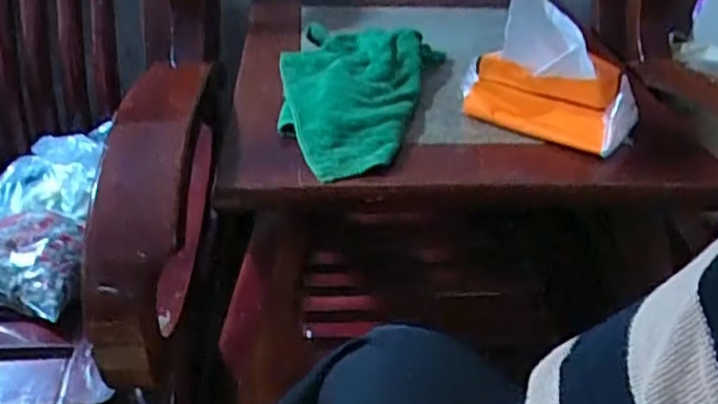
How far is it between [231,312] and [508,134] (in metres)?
0.336

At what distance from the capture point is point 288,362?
0.779 m

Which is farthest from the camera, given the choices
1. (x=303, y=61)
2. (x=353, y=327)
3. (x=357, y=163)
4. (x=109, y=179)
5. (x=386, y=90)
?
(x=353, y=327)

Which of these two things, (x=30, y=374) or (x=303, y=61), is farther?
(x=303, y=61)

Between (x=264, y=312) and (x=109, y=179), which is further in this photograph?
(x=264, y=312)

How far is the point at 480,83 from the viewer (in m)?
0.695

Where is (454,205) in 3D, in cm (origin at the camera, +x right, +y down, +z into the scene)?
(9.3, 0.3, 67.2)

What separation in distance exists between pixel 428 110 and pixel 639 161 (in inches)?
11.56

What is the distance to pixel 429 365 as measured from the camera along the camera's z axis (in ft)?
1.561

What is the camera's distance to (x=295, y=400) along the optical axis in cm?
52.6

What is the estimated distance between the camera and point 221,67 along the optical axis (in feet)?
2.971

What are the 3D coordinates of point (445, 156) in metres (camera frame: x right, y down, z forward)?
(0.083, -0.044, 0.669)

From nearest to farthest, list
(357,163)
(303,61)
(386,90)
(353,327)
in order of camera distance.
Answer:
(357,163) → (386,90) → (303,61) → (353,327)

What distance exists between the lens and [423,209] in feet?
2.202

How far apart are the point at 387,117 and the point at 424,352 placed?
0.274 meters

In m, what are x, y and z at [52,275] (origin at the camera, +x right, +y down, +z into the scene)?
(-0.315, 0.076, 0.712)

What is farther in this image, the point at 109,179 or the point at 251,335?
the point at 251,335

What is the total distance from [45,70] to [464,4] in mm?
619

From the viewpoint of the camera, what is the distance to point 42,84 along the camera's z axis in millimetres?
1031

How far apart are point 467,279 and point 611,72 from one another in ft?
1.309

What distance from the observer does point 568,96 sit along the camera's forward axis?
722 millimetres

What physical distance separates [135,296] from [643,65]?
2.303 ft

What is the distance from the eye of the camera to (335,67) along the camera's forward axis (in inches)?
29.64
